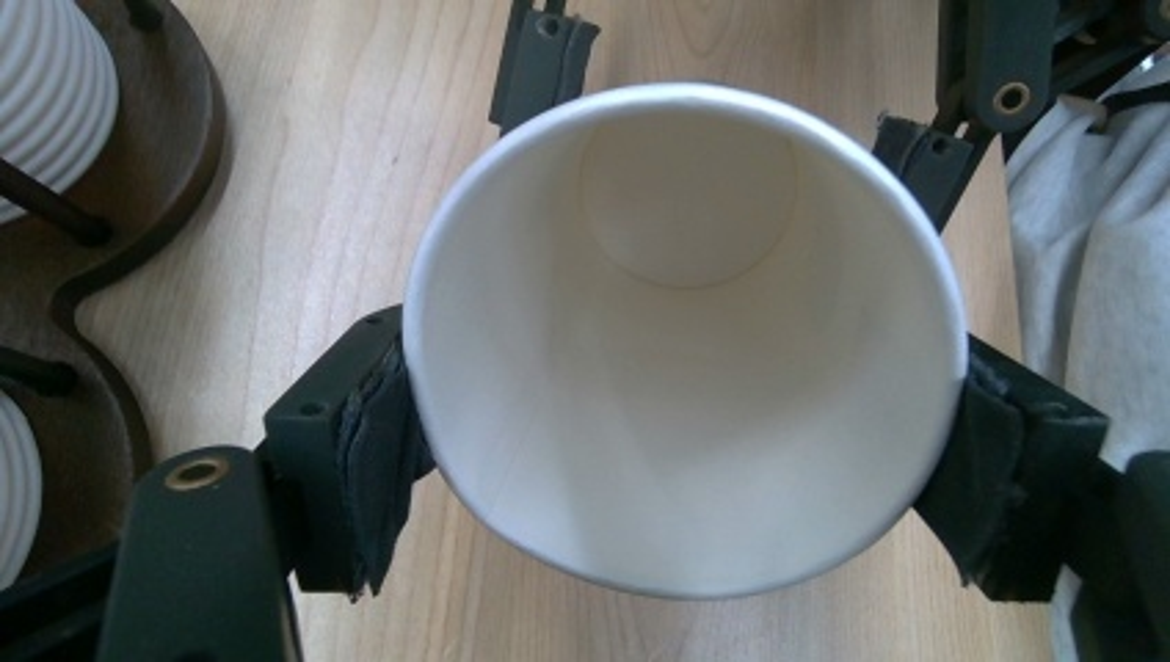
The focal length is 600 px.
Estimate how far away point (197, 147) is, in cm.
16.1
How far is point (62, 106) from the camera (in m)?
0.139
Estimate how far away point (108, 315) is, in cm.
15.6
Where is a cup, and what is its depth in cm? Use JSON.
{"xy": [685, 337], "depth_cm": 10.8}
